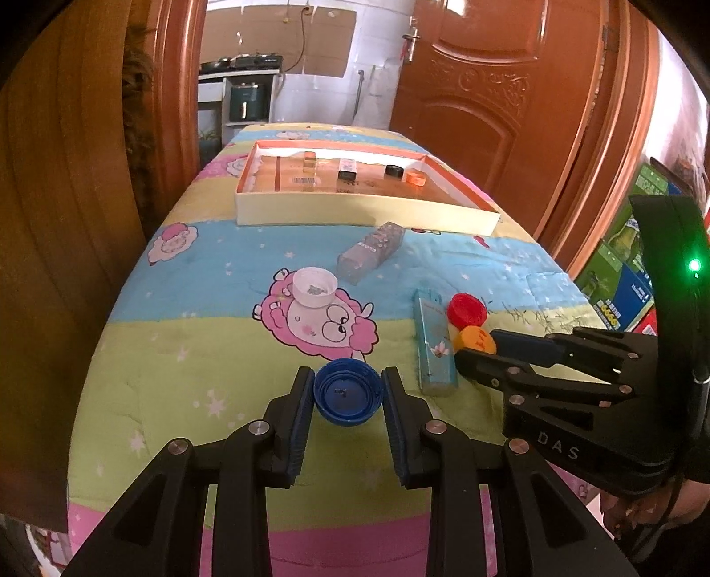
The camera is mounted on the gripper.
Relative to the camera, the blue cap near 348,390 sits at a depth of 11 centimeters.
Relative to the camera, the point at 352,289 sits at a depth of 20 centimeters.
Relative to the camera, the point at 315,228 sits at a depth of 25 centimeters.
Relative to the camera, the point at 520,401 sits at a depth of 9 centimeters.
